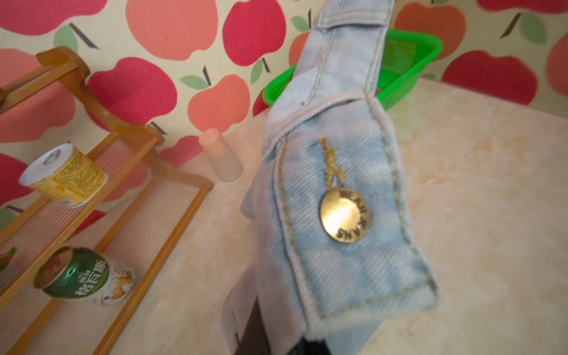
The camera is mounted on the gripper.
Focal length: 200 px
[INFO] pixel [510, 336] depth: 224 millimeters
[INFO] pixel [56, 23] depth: 346 millimeters
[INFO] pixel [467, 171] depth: 348 millimeters
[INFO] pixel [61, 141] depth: 427 millimeters
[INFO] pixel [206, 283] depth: 346 millimeters
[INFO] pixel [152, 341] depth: 313 millimeters
